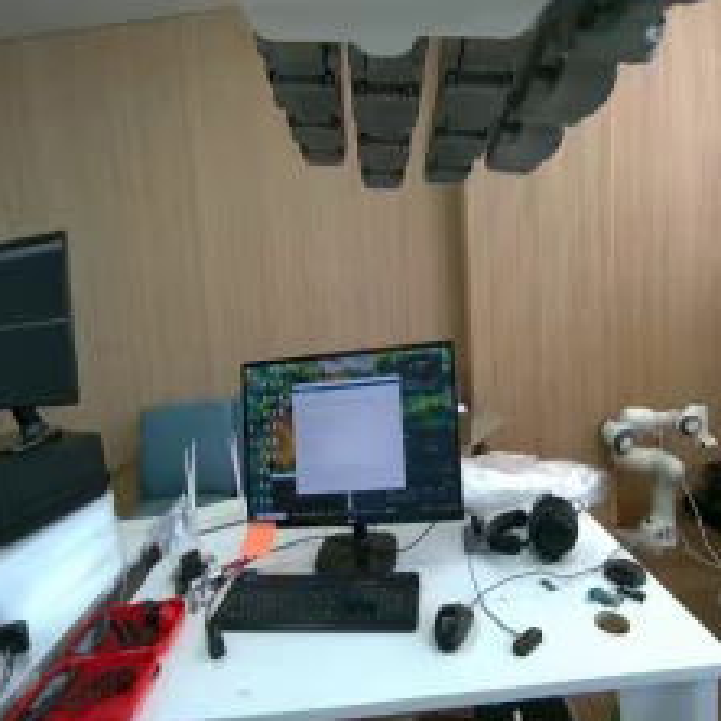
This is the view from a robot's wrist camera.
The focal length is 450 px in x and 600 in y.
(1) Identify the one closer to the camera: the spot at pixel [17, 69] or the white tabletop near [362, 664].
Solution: the white tabletop near [362, 664]
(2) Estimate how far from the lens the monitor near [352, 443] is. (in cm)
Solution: roughly 110.1 centimetres
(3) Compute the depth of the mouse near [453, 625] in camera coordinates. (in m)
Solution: roughly 0.822 metres
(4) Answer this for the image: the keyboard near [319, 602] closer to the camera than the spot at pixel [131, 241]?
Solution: yes
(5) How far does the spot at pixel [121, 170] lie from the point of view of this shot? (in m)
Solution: roughly 2.760 metres
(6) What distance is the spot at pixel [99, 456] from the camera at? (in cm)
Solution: roughly 127.0 centimetres
